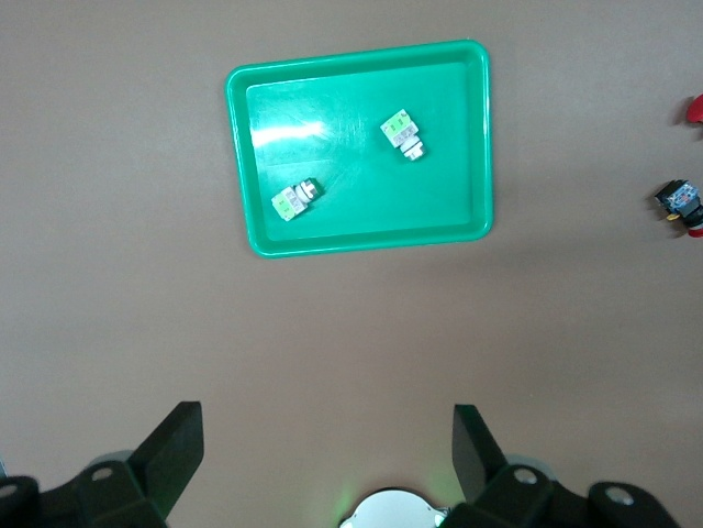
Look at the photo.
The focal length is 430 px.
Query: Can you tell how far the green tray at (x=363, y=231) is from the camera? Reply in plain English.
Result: The green tray at (x=363, y=231) sits 0.611 m from the camera.
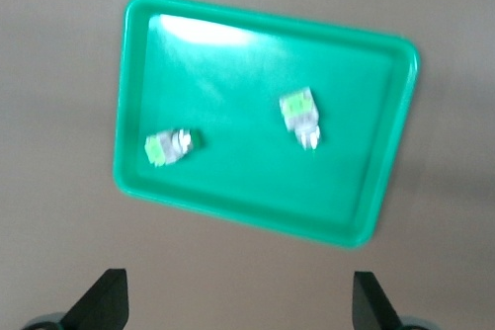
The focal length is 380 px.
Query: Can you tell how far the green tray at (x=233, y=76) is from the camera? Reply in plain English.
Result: The green tray at (x=233, y=76) sits 0.465 m from the camera.
